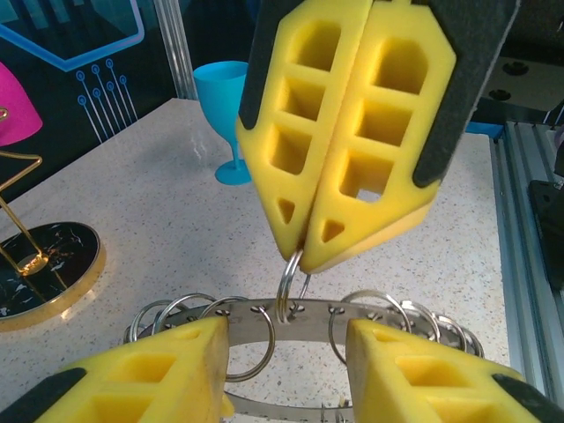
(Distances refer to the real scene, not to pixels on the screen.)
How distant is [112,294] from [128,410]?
376mm

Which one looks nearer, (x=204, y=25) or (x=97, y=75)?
(x=97, y=75)

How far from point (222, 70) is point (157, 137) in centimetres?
26.1

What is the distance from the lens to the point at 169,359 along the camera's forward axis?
0.07m

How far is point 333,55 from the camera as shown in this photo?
81mm

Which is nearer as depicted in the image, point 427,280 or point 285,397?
point 285,397

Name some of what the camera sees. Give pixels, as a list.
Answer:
- keyring (256,314)
- blue glass (225,98)

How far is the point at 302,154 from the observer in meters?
0.09

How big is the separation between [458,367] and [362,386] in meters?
0.02

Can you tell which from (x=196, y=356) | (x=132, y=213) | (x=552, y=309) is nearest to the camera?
(x=196, y=356)

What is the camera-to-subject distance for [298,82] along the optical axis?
7.9 centimetres

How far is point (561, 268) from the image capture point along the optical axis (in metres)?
0.37

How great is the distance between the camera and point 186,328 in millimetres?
82

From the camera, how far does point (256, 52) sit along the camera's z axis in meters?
0.08

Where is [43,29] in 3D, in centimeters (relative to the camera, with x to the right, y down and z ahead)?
(-38.9, -29.6, 55.4)

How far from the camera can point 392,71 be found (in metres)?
0.08

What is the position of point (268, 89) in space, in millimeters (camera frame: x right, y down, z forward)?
(-3, -29, 82)

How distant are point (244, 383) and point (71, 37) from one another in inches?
25.26
